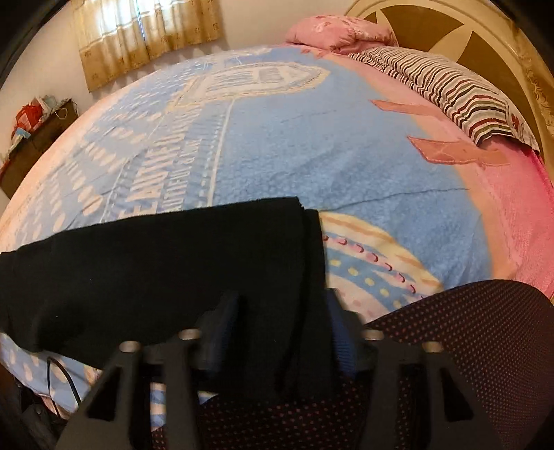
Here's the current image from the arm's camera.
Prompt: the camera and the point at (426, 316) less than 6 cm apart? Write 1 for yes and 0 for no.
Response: 0

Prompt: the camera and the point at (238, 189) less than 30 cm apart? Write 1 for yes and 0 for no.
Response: 1

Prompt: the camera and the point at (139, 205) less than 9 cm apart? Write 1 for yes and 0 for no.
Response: 0

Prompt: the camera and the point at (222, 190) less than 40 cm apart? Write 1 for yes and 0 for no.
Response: 1

